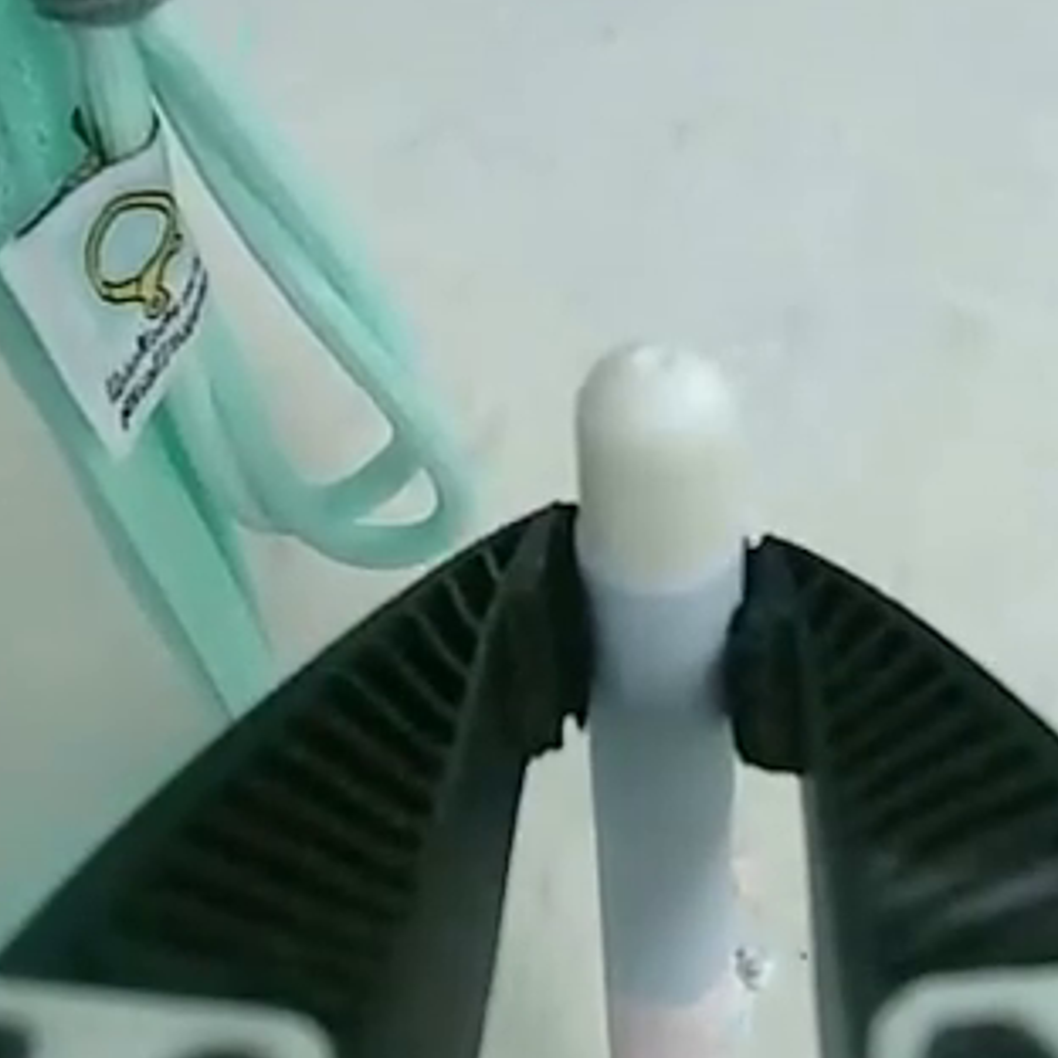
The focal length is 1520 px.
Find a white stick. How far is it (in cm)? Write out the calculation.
Pixel: (666, 527)
Endpoints: (591, 746), (730, 746)
Size in the image = 730 - 591 = 139 px
Physical size ~ 1.2 cm
Depth = focal length * physical size / size in the image = 1520 * 1.2 / 139 = 13.1 cm
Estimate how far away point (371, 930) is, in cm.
8.8
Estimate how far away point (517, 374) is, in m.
0.279
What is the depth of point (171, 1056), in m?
0.077
